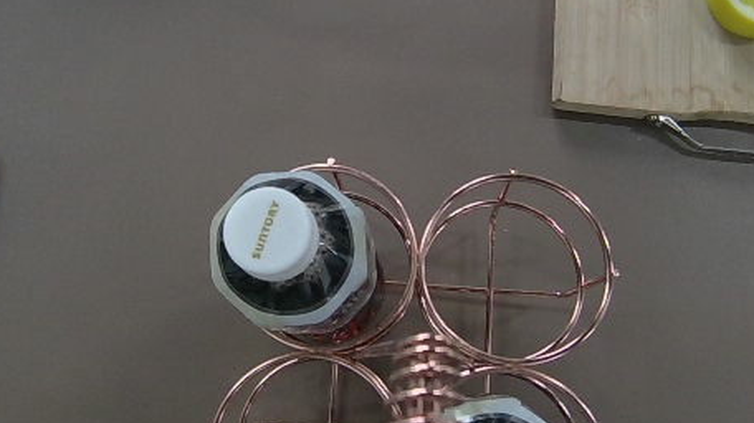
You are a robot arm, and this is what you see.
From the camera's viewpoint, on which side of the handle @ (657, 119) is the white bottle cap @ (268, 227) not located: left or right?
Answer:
right
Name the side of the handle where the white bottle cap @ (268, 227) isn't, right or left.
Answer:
right
